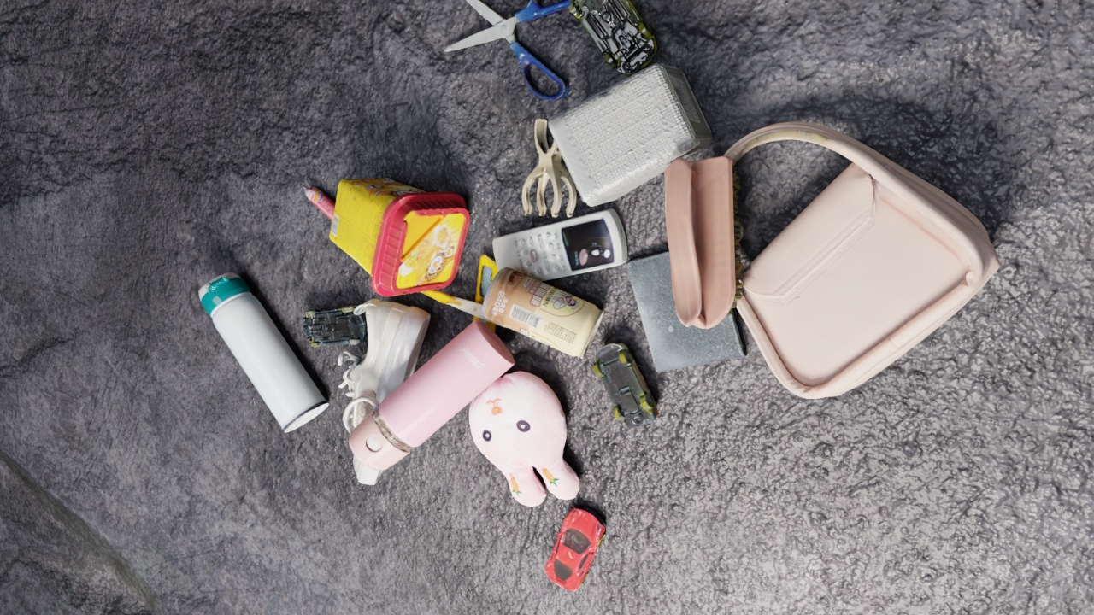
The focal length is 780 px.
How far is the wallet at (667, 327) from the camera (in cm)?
77.2
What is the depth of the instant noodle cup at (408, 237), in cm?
86.4
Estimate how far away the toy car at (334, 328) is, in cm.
98.3
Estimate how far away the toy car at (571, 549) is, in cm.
89.7
